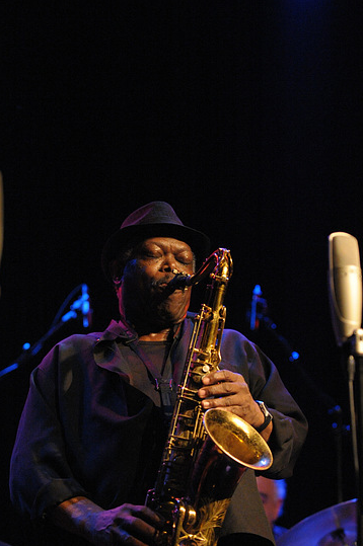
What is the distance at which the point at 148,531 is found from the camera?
2606 millimetres

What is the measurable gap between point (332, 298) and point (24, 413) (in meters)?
1.46

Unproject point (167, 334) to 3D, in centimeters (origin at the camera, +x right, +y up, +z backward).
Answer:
(-7, -31, -356)

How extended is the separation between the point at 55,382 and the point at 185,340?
675mm

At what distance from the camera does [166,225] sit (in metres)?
3.71

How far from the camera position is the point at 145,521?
8.68 feet

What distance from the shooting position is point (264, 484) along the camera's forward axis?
18.4ft

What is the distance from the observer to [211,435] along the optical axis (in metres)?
2.84

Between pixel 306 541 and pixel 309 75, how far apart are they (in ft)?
12.7

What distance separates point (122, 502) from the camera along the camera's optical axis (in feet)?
9.34

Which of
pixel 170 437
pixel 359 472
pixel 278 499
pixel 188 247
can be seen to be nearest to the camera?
pixel 359 472

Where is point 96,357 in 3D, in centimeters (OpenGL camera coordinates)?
(-39, -38, -323)

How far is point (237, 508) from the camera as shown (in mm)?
2896

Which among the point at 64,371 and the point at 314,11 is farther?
the point at 314,11

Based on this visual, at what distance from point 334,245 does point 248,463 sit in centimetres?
93

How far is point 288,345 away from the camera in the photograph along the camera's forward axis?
19.2 feet

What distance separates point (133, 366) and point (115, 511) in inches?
29.3

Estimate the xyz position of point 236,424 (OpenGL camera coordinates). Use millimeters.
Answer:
(228, -627, -2897)

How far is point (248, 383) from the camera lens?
329 centimetres

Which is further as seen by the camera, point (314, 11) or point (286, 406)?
point (314, 11)

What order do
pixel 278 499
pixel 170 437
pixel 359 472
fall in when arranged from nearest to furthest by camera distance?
pixel 359 472
pixel 170 437
pixel 278 499

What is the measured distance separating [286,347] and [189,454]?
3.07m

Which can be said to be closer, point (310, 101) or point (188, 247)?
point (188, 247)
